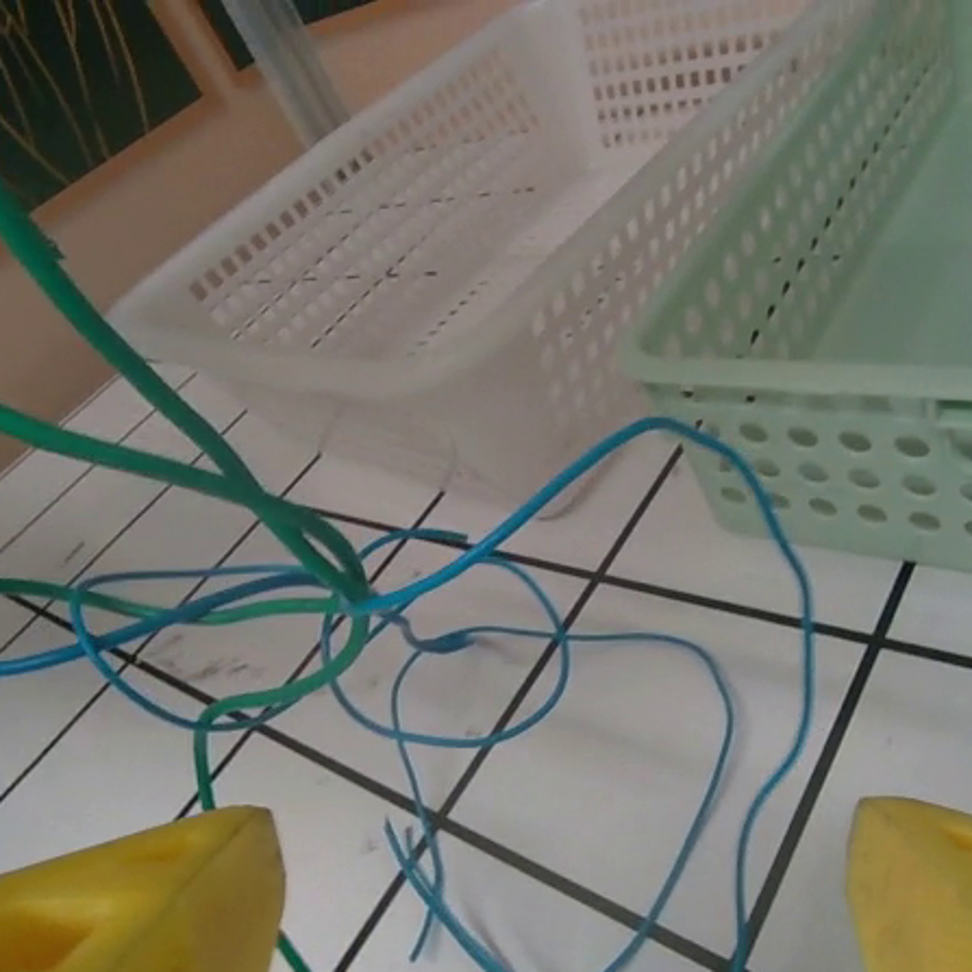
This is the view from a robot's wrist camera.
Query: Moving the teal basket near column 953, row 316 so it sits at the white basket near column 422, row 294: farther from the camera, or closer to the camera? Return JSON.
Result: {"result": "farther"}
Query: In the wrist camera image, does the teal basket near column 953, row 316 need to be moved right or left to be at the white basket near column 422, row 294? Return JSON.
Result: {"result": "left"}
